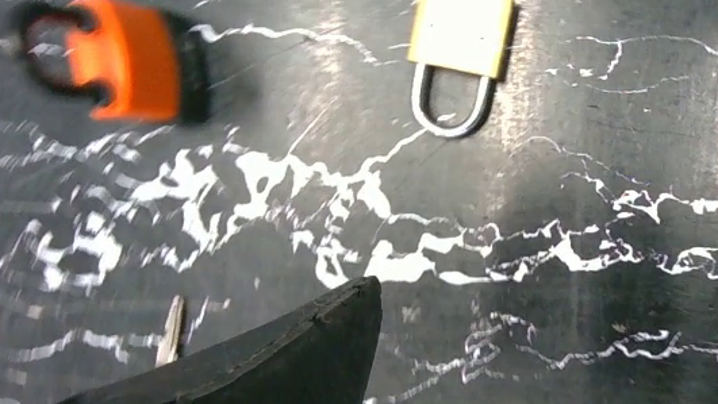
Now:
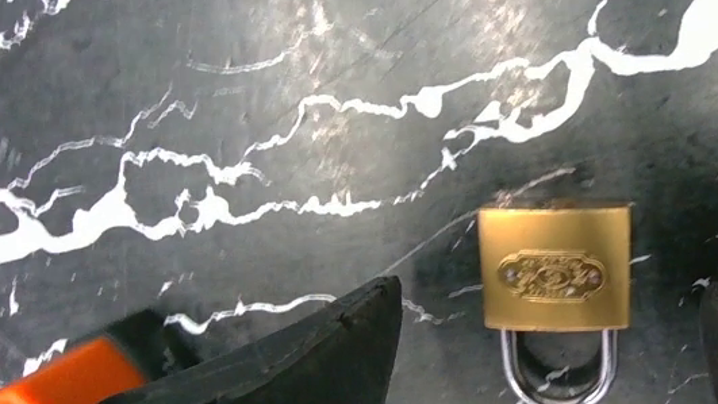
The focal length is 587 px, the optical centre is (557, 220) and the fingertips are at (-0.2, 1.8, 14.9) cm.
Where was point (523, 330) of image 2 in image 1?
[433, 65]
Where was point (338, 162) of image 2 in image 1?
out of view
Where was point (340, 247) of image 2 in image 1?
out of view
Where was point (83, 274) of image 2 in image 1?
out of view
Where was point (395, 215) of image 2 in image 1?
out of view
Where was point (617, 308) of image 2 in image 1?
[493, 64]
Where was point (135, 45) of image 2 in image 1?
out of view
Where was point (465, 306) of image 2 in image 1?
[397, 55]
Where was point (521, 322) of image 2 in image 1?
[430, 57]
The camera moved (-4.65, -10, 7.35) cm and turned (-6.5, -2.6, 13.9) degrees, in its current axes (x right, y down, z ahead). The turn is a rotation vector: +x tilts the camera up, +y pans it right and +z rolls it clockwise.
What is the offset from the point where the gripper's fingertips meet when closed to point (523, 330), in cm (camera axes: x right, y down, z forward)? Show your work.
Match in image 1: (433, 65)
Lens distortion: small
Corrected for the turn = (433, 65) rotated by (6.5, 2.6, -13.9) degrees = (414, 26)
Shift in y = 26 - 330 = -304 px
Pixels from centre = 26 - 220 = -194 px
Depth = (focal length * move down - pixels from centre * move ahead) / shift = (587 * (-10) - (-194) * 7.35) / (-304) = (-5870 - (-1425.9)) / (-304) = -4444.1 / (-304) = 14.6 cm
Right of the camera = (x - centre x) * depth / focal length = (523 - 557) * 14.6 / 587 = -0.8 cm
Down from the camera = (y - centre y) * depth / focal length = (330 - 220) * 14.6 / 587 = 2.7 cm
Offset = (right, down, depth) - fingertips = (-0.8, 2.7, 14.6) - (-0.2, 1.8, 14.9) = (-0.6, 0.9, -0.3) cm
Between the fingers? yes
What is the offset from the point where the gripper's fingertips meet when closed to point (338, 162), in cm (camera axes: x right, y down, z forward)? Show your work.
Match in image 1: out of view, so can't triangulate
Estimated depth ~ 15.2 cm
Right of the camera = (x - centre x) * depth / focal length = (338 - 557) * 15.2 / 587 = -5.7 cm
Down from the camera = (y - centre y) * depth / focal length = (162 - 220) * 15.2 / 587 = -1.5 cm
Offset = (right, down, depth) - fingertips = (-5.7, -1.5, 15.2) - (-0.2, 1.8, 14.9) = (-5.5, -3.3, 0.3) cm
Between the fingers? no
